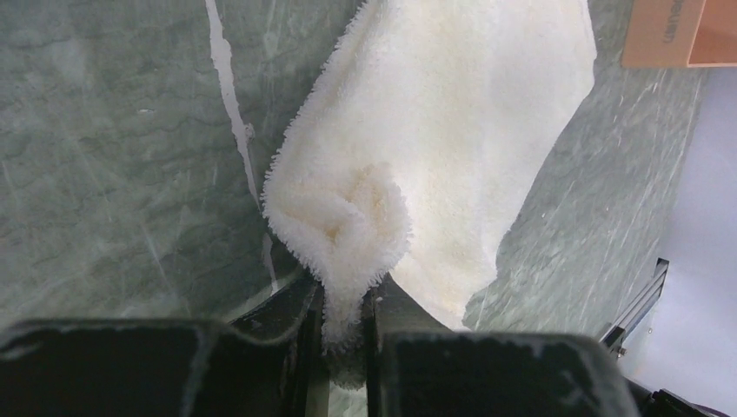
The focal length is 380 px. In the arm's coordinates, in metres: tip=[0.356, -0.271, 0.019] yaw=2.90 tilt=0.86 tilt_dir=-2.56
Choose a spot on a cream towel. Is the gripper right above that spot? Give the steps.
Cream towel: at (454, 84)
Spot straight below the gripper: (331, 243)
Error right in the picture ≈ 0.054 m
Error up in the picture ≈ 0.065 m
Picture right, in the arm's axes = (cos(yaw), sin(yaw)) = (cos(2.90), sin(2.90)) = (-0.971, 0.239)
Picture up, in the arm's axes = (-sin(yaw), cos(yaw)) = (-0.239, -0.971)
Move = error right × picture right + error up × picture up = 0.054 × (-0.971, 0.239) + 0.065 × (-0.239, -0.971) = (-0.068, -0.050) m
New position = tip + move = (0.356, -0.271) + (-0.068, -0.050) = (0.288, -0.321) m
Distance to move = √((-0.068)² + (-0.050)²) = 0.084 m
Lined up (within 0.02 m)? 0.084 ≥ 0.02, so no
